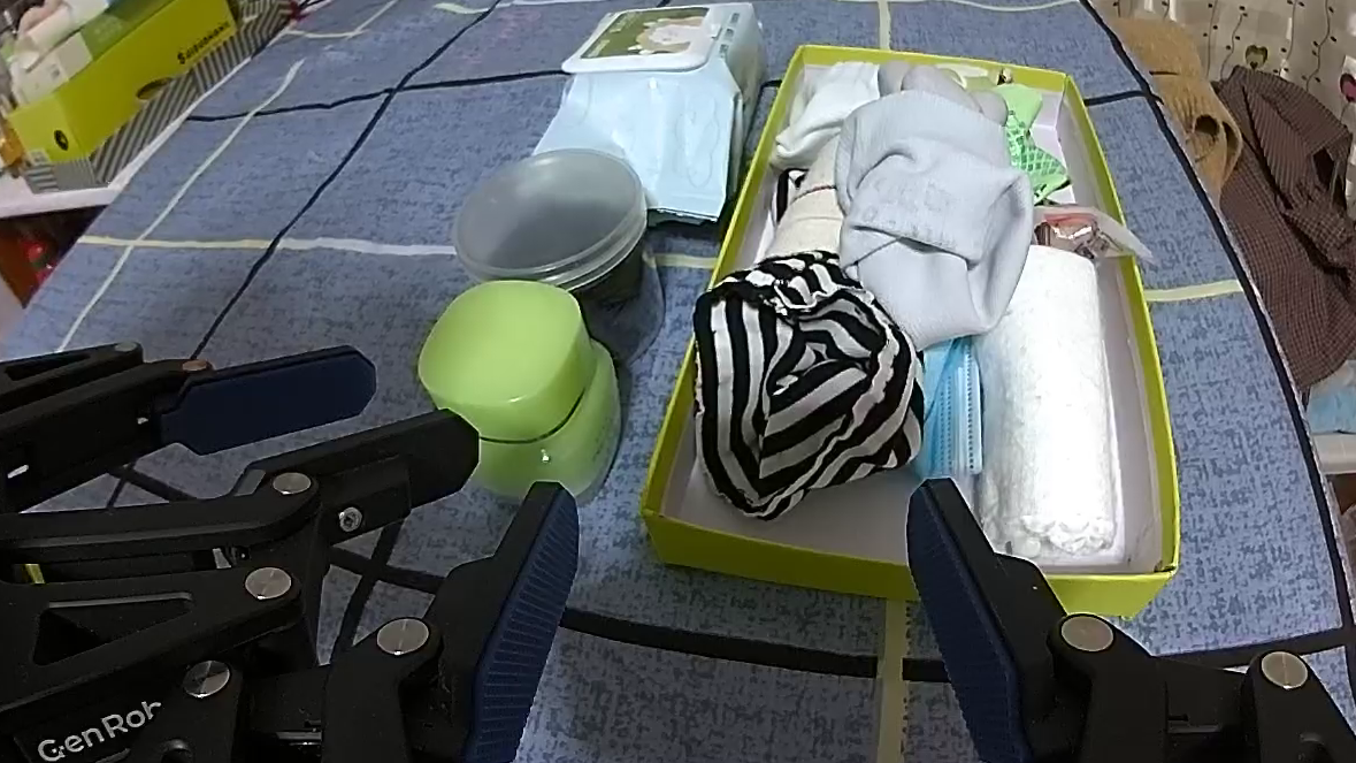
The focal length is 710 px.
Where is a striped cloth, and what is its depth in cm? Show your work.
Position in the image: (804, 383)
Opposite edges: (753, 268), (838, 482)
Span in the image = sqrt((838 - 753)^2 + (482 - 268)^2) = 230 px
Physical span: about 6.7 cm
Distance = focal length * physical span / span in the image = 710 * 6.7 / 230 = 20.7 cm
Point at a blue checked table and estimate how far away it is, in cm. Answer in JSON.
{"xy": [695, 740], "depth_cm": 16.8}
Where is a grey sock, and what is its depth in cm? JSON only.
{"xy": [936, 222], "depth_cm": 19.5}
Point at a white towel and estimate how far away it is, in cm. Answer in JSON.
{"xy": [1057, 406], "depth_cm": 19.8}
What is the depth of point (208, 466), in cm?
23.9
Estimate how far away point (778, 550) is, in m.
0.181
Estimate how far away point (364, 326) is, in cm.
28.9
